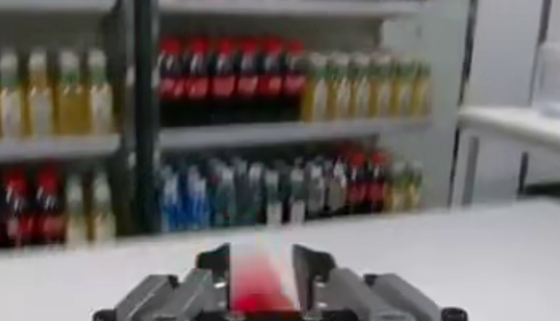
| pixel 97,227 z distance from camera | 133.1 cm |
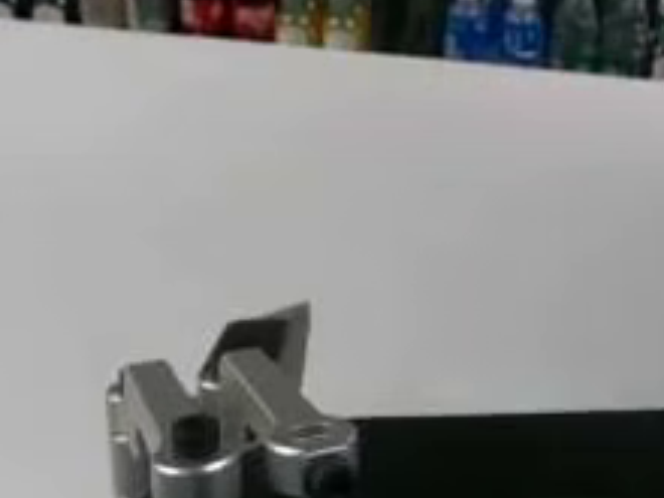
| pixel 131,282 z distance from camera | 44.4 cm |
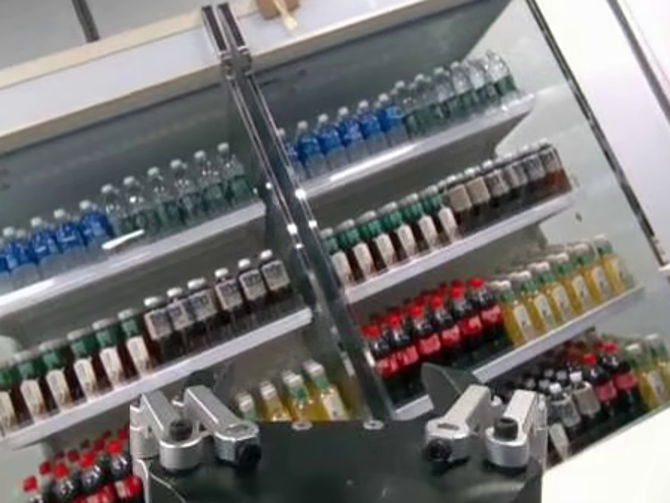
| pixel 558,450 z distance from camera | 139.5 cm |
